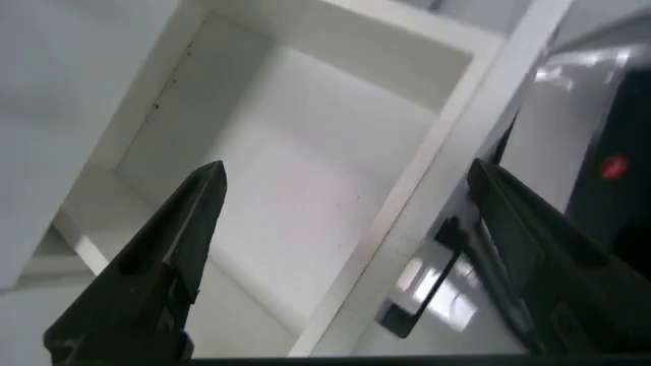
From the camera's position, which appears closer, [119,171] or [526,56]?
[526,56]

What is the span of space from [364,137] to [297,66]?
14.0 centimetres

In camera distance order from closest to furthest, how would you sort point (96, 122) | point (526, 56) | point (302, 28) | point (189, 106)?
1. point (526, 56)
2. point (96, 122)
3. point (302, 28)
4. point (189, 106)

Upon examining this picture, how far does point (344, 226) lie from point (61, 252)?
278 mm

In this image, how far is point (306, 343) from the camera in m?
0.22

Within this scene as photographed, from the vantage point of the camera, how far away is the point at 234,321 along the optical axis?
1.090ft

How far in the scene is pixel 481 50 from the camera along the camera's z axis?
214 millimetres

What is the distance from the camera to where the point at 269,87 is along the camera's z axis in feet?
1.48

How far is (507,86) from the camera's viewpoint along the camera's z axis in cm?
20.2

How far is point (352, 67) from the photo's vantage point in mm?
380

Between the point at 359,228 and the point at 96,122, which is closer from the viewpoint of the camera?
the point at 96,122

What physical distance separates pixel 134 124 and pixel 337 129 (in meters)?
0.32

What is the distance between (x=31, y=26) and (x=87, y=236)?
0.19 meters

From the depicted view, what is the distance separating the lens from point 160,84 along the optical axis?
0.50m

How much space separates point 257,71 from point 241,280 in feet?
0.92

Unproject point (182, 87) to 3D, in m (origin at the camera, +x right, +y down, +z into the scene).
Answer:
(-0.211, -0.149, 0.500)

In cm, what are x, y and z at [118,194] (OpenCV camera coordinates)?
(-27.9, 1.1, 45.2)

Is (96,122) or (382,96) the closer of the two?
(96,122)

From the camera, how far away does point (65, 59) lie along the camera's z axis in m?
0.23

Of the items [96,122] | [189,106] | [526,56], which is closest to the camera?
[526,56]

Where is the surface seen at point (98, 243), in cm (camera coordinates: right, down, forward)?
(-21.5, 5.5, 31.7)

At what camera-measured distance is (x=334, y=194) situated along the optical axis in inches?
15.43

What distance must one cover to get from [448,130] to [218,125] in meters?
0.35
